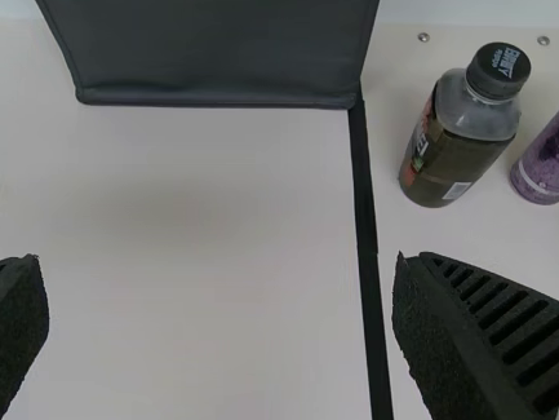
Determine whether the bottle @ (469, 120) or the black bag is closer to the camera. bottle
